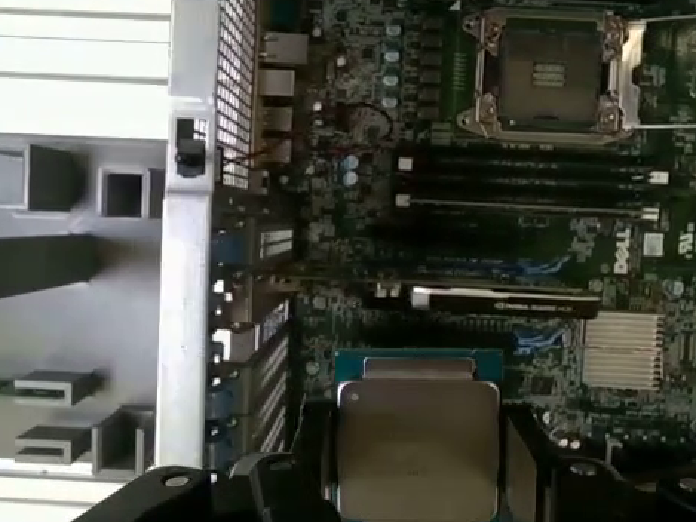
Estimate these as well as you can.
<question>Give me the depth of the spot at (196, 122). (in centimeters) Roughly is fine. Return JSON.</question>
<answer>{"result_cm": 20}</answer>
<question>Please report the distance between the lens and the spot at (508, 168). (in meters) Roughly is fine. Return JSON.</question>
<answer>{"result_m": 0.34}</answer>
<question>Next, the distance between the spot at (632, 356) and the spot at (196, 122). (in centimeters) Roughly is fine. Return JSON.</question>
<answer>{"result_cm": 28}</answer>
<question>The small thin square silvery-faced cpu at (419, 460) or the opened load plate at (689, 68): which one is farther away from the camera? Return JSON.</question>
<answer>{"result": "opened load plate"}</answer>
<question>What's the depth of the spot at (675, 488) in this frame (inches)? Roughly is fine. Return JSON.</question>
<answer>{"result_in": 4}</answer>
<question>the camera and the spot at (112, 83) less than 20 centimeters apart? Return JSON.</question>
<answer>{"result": false}</answer>
